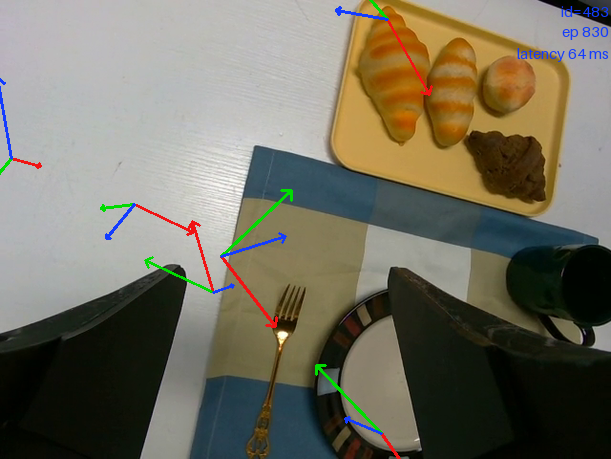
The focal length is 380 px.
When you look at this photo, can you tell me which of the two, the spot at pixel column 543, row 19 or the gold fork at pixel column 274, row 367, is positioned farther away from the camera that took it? spot at pixel column 543, row 19
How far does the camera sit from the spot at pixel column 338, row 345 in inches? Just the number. 16.2
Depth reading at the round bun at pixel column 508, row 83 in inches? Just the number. 17.7
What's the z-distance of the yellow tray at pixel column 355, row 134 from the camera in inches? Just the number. 17.5
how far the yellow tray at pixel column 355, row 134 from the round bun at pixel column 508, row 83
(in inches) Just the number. 7.8
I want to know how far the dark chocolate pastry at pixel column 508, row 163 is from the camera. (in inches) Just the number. 17.5
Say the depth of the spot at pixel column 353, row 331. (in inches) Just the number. 16.5
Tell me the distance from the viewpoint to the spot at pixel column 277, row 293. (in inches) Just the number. 16.5
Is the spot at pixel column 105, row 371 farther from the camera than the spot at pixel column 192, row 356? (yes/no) no
